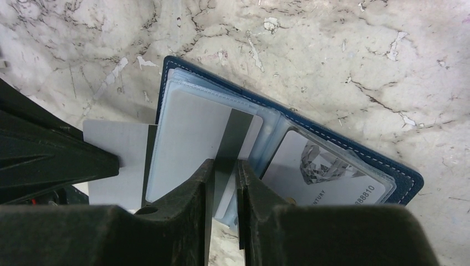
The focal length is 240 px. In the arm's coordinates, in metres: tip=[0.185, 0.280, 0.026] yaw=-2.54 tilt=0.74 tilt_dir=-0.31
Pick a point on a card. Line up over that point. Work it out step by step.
Card: at (308, 175)
Where the gripper would land: (226, 163)
Error right in the image: about 0.050 m
Error up in the image: about 0.003 m
Image right, in the arm's axes = (cos(yaw), sin(yaw)) = (cos(-2.54), sin(-2.54)) = (-0.824, -0.566)
Image up, in the arm's axes = (-sin(yaw), cos(yaw)) = (0.566, -0.824)
Move = error right * image right + error up * image up = 0.050 * (-0.824, -0.566) + 0.003 * (0.566, -0.824) = (-0.040, -0.031) m
New position = tip + move = (0.185, 0.280) + (-0.040, -0.031) = (0.145, 0.249) m
Length of the move = sqrt((-0.040)^2 + (-0.031)^2) = 0.051 m
Lined up before moving (within 0.02 m)? 0.051 >= 0.02, so no
